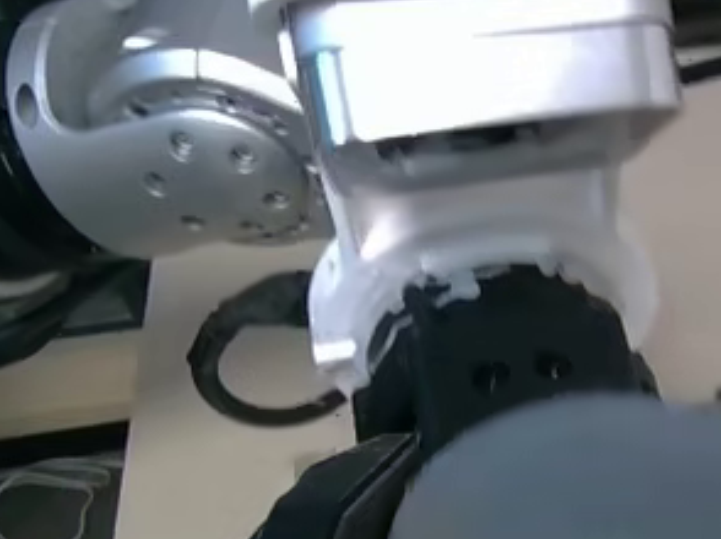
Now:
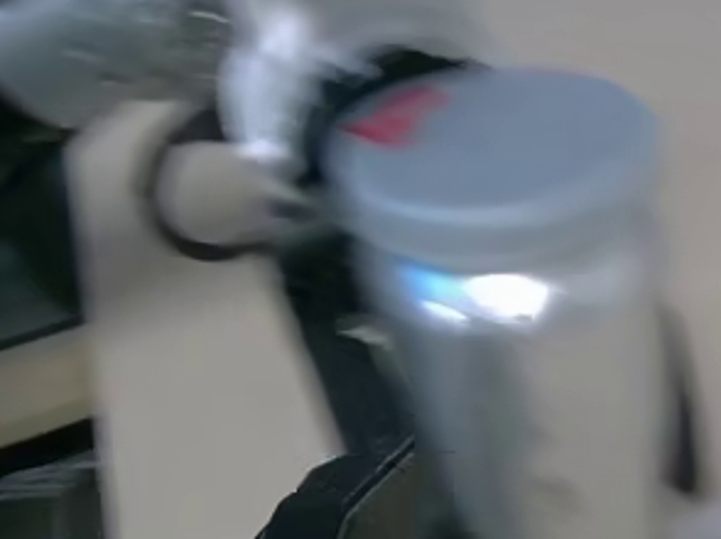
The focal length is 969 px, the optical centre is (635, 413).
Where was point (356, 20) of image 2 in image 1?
[475, 236]
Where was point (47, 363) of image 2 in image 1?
[104, 358]
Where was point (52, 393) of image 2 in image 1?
[102, 390]
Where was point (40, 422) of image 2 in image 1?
[84, 415]
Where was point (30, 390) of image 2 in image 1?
[82, 382]
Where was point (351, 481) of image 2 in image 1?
on the gripper
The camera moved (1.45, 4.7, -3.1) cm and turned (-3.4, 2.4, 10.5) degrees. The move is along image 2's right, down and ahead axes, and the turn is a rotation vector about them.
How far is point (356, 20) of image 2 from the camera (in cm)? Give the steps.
Match in image 1: (475, 236)
Lens distortion: small
With the camera's turn undone = (475, 236) rotated by (3.4, -2.4, -10.5) degrees = (395, 211)
Shift in y = 211 - 20 = 191 px
Pixels from centre = 211 - 413 = -202 px
Depth = (focal length × move down - pixels from centre × move ahead) / shift = (969 × 4.7 - (-202) × (-3.1)) / 191 = (4554.3 - 626.2) / 191 = 3928.1 / 191 = 20.6 cm
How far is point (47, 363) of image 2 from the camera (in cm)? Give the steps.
Match in image 1: (104, 358)
Lens distortion: small
With the camera's turn undone = (104, 358) rotated by (3.4, -2.4, -10.5) degrees = (42, 403)
Shift in y = 403 - 363 = 40 px
Pixels from centre = 403 - 413 = -10 px
Depth = (focal length × move down - pixels from centre × move ahead) / shift = (969 × 4.7 - (-10) × (-3.1)) / 40 = (4554.3 - 31) / 40 = 4523.3 / 40 = 113.1 cm
